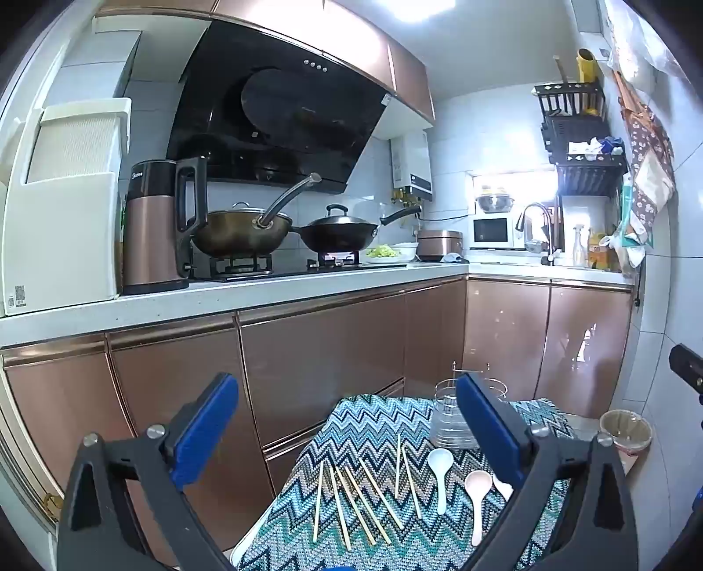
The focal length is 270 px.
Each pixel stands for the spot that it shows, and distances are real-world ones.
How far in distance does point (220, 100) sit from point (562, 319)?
63.96 inches

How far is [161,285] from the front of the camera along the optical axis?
0.41 m

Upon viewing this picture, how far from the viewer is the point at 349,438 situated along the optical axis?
1.726 feet

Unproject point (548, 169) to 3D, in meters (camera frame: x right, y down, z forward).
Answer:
(1.337, -0.836, 1.274)

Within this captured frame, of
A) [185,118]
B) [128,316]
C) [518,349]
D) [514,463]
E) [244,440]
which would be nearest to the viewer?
[514,463]

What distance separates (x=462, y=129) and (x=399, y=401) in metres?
1.97

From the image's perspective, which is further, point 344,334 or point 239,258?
point 239,258

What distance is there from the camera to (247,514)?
49.2 centimetres

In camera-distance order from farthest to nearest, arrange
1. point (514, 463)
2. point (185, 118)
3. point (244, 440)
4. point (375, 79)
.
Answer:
1. point (375, 79)
2. point (185, 118)
3. point (244, 440)
4. point (514, 463)

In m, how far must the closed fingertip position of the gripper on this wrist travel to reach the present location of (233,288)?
0.40

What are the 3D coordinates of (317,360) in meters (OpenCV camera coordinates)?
(-0.074, 0.156, 0.631)

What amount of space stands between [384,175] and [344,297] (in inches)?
50.57

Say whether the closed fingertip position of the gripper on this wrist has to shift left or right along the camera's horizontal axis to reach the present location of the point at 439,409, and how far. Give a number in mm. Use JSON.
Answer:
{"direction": "right", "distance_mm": 178}

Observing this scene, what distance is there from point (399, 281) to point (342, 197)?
78.8 centimetres

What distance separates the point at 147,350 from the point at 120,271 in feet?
0.66

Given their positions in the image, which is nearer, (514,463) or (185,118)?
(514,463)

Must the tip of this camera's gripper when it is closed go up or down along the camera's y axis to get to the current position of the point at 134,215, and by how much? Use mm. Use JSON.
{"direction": "up", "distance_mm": 184}

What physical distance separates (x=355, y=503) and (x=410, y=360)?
648mm

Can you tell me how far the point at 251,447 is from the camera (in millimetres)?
509

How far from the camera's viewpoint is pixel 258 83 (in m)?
0.64

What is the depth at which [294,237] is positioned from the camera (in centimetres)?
122.3

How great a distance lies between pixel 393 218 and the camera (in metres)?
0.99

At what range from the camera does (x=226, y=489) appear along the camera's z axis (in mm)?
458

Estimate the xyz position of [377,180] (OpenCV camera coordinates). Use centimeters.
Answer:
(18.9, -73.4, 161.0)

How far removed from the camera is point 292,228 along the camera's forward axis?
1083 millimetres

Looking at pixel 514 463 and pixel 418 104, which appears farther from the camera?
pixel 418 104

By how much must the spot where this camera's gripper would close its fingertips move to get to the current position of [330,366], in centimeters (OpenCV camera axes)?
(-4.5, 14.5, 53.4)
